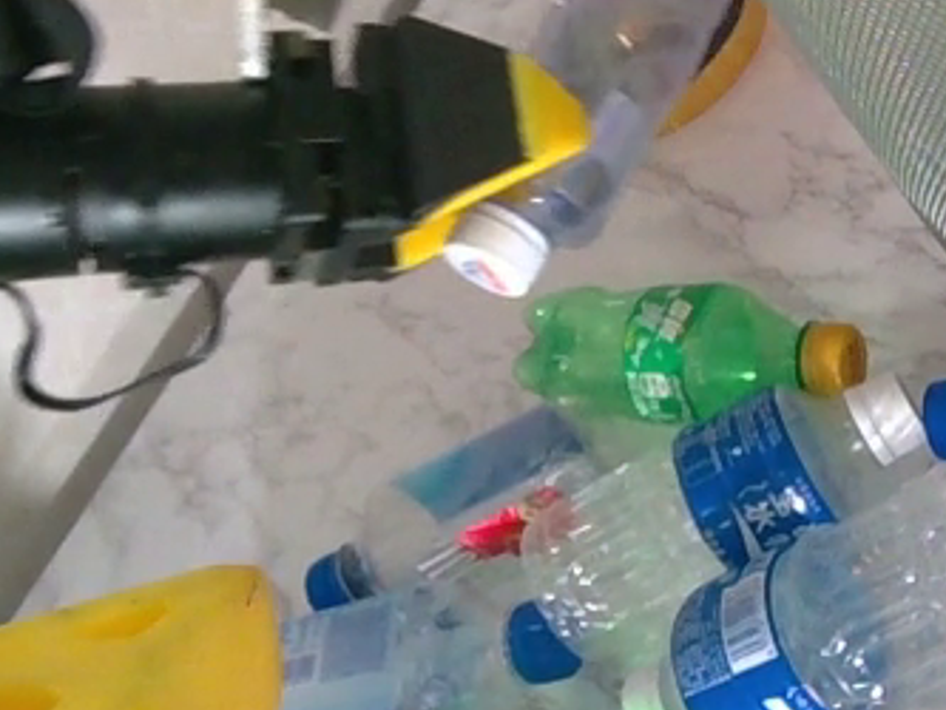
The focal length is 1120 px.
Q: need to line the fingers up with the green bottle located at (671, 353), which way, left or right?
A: right
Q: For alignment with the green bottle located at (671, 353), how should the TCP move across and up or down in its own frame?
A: right: 1.5 cm, down: 17.8 cm
